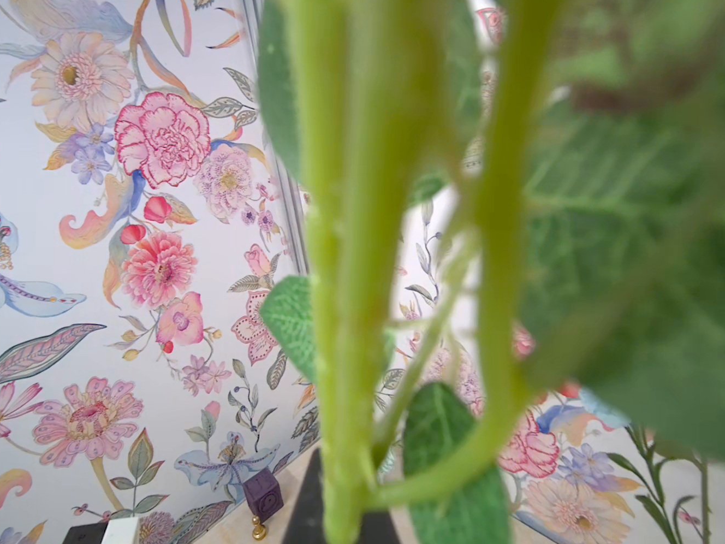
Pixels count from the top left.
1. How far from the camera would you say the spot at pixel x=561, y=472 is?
0.565 metres
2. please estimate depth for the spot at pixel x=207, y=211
0.700 metres
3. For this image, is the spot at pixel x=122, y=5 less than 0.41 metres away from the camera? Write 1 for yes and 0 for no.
0
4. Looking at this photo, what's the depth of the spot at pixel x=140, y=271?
0.623 metres
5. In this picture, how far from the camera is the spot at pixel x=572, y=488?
0.561 metres
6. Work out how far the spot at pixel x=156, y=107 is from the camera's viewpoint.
0.613 metres
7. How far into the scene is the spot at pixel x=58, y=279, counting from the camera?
0.539 metres
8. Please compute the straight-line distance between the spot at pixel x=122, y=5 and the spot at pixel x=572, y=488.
0.979 metres
